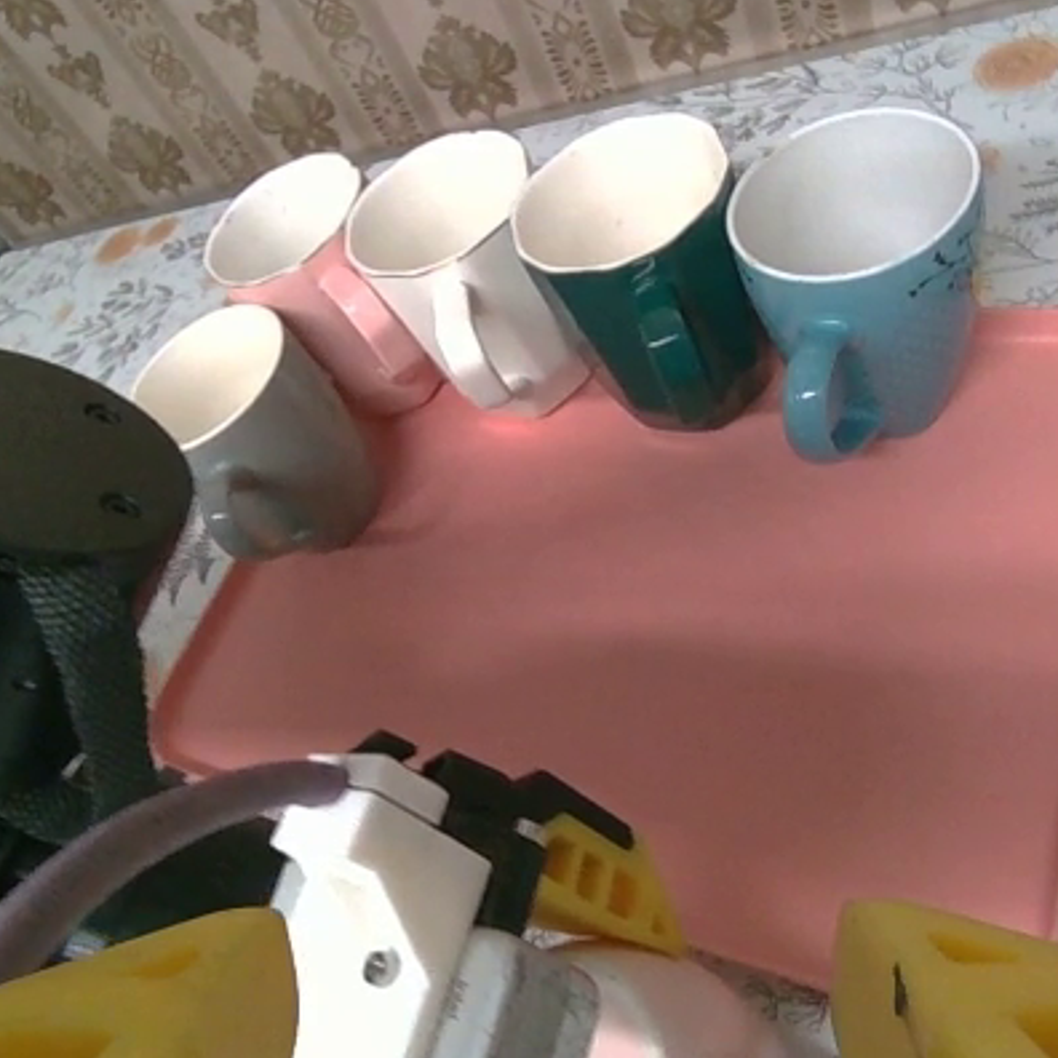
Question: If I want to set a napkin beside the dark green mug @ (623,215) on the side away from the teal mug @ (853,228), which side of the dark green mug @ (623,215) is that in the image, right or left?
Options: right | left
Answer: left

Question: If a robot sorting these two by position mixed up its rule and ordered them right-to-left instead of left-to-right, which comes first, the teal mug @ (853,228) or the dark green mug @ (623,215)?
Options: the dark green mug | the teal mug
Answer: the teal mug

